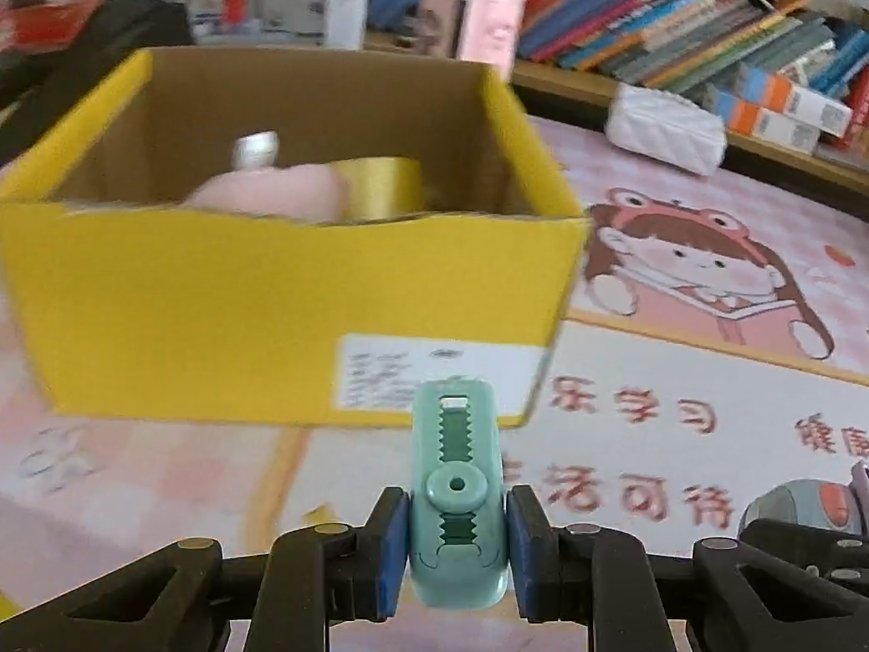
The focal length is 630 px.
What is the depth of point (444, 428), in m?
0.14
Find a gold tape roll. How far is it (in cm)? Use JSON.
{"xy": [382, 184], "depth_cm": 31.9}
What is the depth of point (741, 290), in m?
0.45
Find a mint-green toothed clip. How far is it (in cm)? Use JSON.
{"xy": [457, 502], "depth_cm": 12.3}
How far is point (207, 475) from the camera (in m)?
0.25
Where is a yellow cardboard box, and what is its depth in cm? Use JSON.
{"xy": [286, 310], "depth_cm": 23.6}
